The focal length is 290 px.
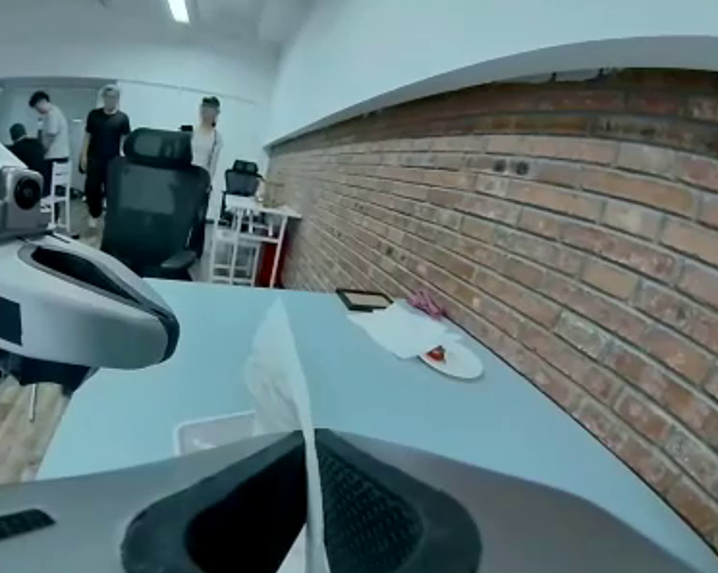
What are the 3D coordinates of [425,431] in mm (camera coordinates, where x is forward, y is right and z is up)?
(383, 97, -200)

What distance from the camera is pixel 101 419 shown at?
0.731ft

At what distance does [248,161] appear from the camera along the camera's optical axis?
164.56 inches

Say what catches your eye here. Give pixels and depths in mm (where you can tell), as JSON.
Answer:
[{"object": "tissue", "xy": [276, 367]}, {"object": "box", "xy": [199, 431], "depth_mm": 213}]

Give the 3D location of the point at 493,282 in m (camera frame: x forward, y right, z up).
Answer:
(0.733, 0.345, 0.010)

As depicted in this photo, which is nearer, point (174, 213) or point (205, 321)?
point (205, 321)

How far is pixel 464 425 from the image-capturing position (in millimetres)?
417

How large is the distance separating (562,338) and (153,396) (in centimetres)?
72.5

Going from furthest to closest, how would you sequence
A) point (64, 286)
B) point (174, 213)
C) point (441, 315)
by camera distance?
point (174, 213) → point (441, 315) → point (64, 286)

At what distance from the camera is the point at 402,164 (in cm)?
112.6

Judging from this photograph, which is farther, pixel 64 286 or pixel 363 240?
pixel 363 240

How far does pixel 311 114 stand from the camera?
190.4cm

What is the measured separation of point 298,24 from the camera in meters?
2.921

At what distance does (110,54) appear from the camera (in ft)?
8.922

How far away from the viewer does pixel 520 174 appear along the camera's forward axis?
0.674 m

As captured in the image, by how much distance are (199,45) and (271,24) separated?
1.169 metres

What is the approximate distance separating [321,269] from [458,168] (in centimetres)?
112.8

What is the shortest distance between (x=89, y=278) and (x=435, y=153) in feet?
3.422
